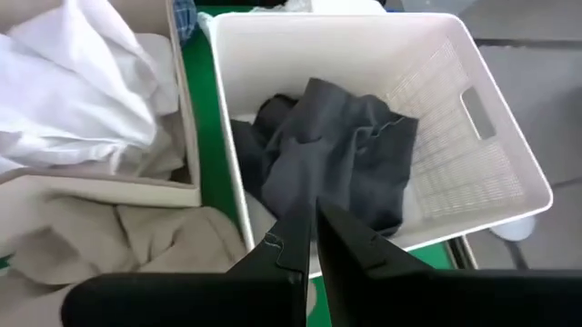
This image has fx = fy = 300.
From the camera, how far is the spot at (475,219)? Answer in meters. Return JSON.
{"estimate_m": 0.383}

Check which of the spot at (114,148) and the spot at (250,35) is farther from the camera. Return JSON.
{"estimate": "spot at (250,35)"}

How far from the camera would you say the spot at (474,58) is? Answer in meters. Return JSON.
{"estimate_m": 0.415}

